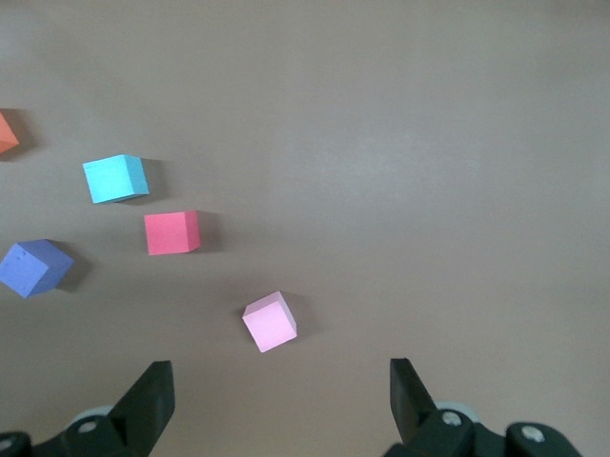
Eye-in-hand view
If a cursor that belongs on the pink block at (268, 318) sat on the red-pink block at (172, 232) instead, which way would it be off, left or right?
Left.

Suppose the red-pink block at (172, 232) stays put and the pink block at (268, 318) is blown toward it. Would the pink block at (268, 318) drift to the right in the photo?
No.

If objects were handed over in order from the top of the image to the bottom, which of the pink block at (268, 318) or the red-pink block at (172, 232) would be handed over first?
The red-pink block.

